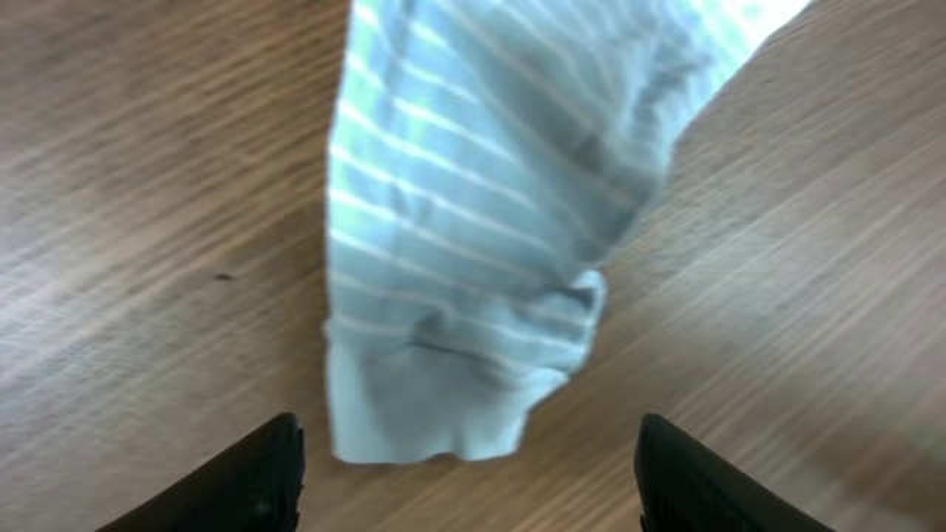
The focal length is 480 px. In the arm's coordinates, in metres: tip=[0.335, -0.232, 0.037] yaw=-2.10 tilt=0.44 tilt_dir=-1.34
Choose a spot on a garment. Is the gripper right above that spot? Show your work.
Garment: at (518, 108)
Going straight down, the gripper lands at: (416, 357)
Error right in the image ≈ 0.030 m
Error up in the image ≈ 0.072 m
Image right, in the arm's axes = (cos(yaw), sin(yaw)) = (cos(-2.10), sin(-2.10)) = (-0.505, -0.863)
Image up, in the arm's axes = (-sin(yaw), cos(yaw)) = (0.863, -0.505)
Move = error right × image right + error up × image up = 0.030 × (-0.505, -0.863) + 0.072 × (0.863, -0.505) = (0.047, -0.062) m
Target = tip + move = (0.335, -0.232) + (0.047, -0.062) = (0.382, -0.294) m
Distance to move = √(0.047² + (-0.062)²) = 0.078 m
Lined up (within 0.02 m)? 0.078 ≥ 0.02, so no
